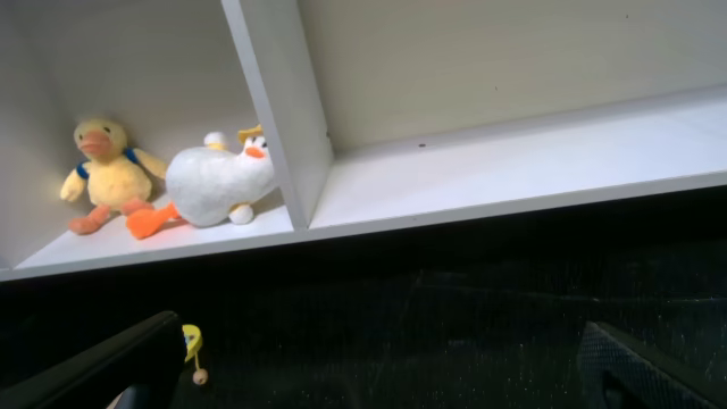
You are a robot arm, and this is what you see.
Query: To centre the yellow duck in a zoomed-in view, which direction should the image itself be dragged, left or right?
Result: Right.
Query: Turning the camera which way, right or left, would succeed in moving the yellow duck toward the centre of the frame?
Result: Left.
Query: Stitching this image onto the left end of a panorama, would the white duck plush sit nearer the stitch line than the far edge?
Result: No.
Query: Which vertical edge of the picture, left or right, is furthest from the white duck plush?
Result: Right.
